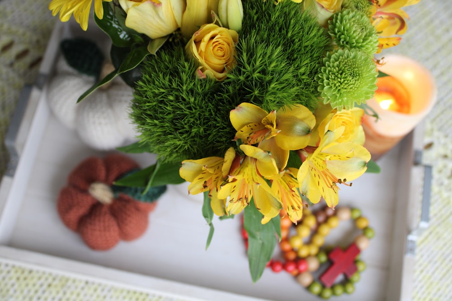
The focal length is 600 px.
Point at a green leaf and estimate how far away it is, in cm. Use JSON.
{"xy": [258, 241], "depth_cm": 52.2}
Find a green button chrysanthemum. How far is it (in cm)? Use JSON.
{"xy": [347, 78], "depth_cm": 43.0}
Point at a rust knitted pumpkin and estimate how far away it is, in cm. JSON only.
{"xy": [102, 203], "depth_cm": 61.1}
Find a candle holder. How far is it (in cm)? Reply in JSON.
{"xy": [397, 103], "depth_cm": 62.6}
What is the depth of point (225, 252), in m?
0.634
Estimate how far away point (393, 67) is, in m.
0.620
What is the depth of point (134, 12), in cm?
43.2
